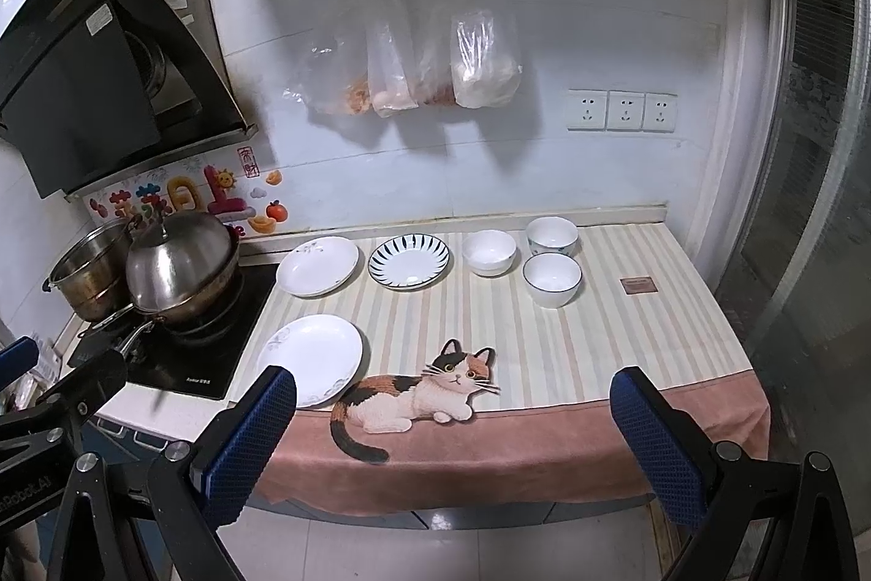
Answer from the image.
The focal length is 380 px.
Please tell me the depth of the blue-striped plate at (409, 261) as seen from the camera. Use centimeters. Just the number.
83.8

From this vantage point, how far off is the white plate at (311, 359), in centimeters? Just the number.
64.5

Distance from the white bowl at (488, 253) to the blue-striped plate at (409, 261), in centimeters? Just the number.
18.3

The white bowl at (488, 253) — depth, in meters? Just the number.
0.782

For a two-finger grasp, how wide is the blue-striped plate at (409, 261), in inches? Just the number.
7.3

